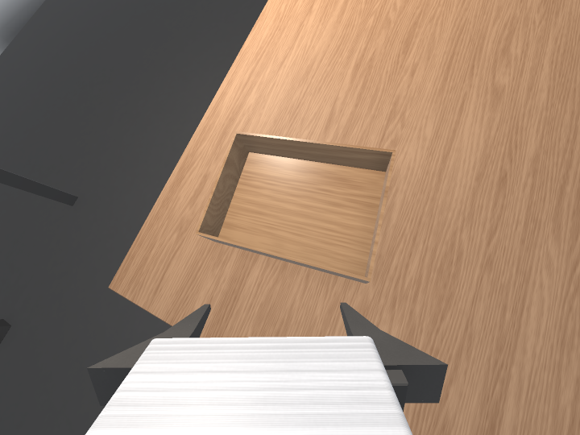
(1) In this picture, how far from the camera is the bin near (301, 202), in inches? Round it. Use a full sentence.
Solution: Along the camera's viewing axis, the bin near (301, 202) is 18 in out.
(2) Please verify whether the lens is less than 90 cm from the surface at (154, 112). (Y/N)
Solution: N
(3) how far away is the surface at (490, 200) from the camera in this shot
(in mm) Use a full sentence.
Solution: In camera coordinates, the surface at (490, 200) has a depth of 398 mm.
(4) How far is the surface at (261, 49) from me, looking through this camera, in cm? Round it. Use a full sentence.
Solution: Seen from the camera, the surface at (261, 49) lies at a depth of 63 cm.
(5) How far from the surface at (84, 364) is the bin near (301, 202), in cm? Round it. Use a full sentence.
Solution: Going straight from the bin near (301, 202) to the surface at (84, 364) covers 183 cm.
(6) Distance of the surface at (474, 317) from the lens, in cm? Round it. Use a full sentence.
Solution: The z-distance from the camera to the surface at (474, 317) is 35 cm.
